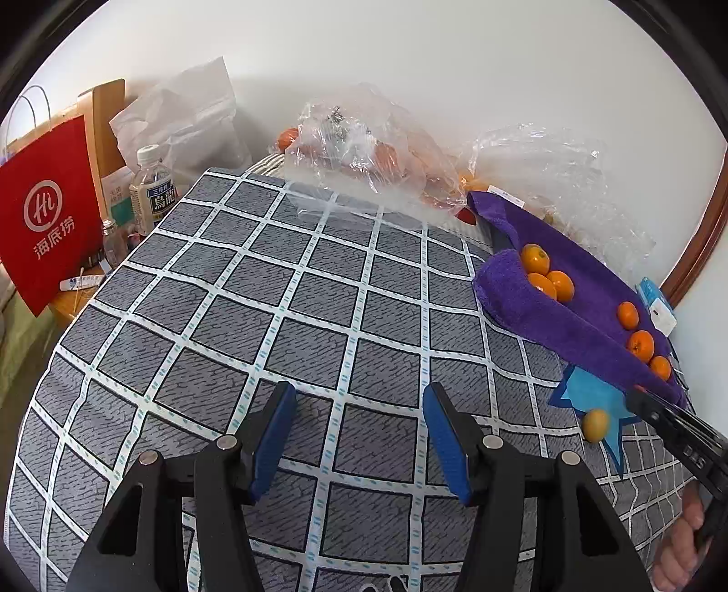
1. Give the depth of point (x=398, y=211) relative to the camera. Report lengths in m. Answer in JSON.
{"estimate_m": 0.242}
2. Estimate the true distance between point (x=472, y=254) and point (x=398, y=211). Report lengths in m. Answer in JSON.
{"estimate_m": 0.078}
3. please estimate depth for point (x=472, y=254)
Report lengths in m. Answer in JSON.
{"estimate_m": 0.236}
4. Depth estimate for point (x=215, y=233), please. Report lengths in m. Answer in JSON.
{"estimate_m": 0.177}
5. Determine whether point (x=379, y=429) or point (x=448, y=305) is closer to the camera. Answer in JSON.
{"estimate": "point (x=379, y=429)"}
6. Is point (x=598, y=343) less than 0.1 meters away from where the picture was taken? Answer in JSON.
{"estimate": false}
7. What distance separates point (x=310, y=369) from the camera? Report lengths in m. Answer in JSON.
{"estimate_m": 0.133}
